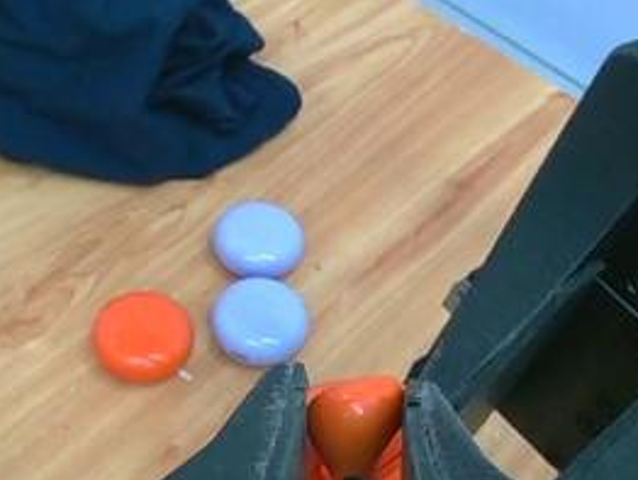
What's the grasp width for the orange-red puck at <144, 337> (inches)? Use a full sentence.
The physical width of the orange-red puck at <144, 337> comes out to 1.9 inches.

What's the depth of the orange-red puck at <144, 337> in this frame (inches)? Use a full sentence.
In camera coordinates, the orange-red puck at <144, 337> has a depth of 18.2 inches.

